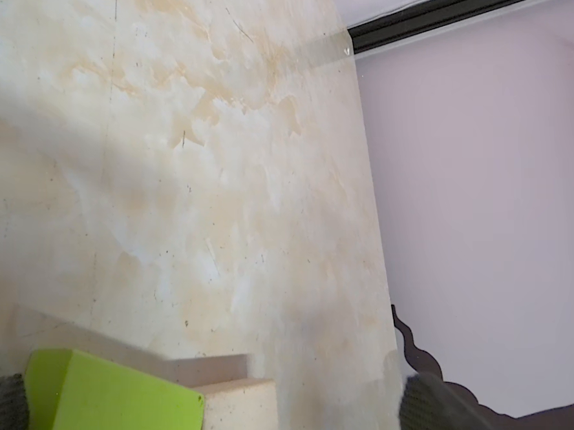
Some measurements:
Query: How far does the spot at pixel x=3, y=339 lie from the point of view of this shot (cm)? Answer in a sentence.
Result: In this image, the depth of the spot at pixel x=3, y=339 is roughly 9.2 cm.
Query: depth from camera for the spot at pixel x=212, y=232
Answer in cm. Answer in a sentence.
Result: Along the camera's viewing axis, the spot at pixel x=212, y=232 is 18.6 cm out.
Query: Report the depth value at the spot at pixel x=454, y=126. Answer in cm. Answer in a sentence.
Result: Looking through the camera, the spot at pixel x=454, y=126 is about 64.8 cm away.
Query: What's the as-the-crow-flies distance from the spot at pixel x=212, y=232 to the spot at pixel x=3, y=339 (cm)? Answer in a sentence.
Result: The distance separating the spot at pixel x=212, y=232 and the spot at pixel x=3, y=339 is roughly 10.1 cm.
Query: What's the depth to the spot at pixel x=521, y=427 (cm)? Answer in a sentence.
Result: The z-distance from the camera to the spot at pixel x=521, y=427 is 56.4 cm.
Query: Please determine how far apart the spot at pixel x=454, y=126 and the spot at pixel x=32, y=299 are. Answer in cm. Answer in a sentence.
Result: The actual distance between the spot at pixel x=454, y=126 and the spot at pixel x=32, y=299 is close to 63.6 cm.
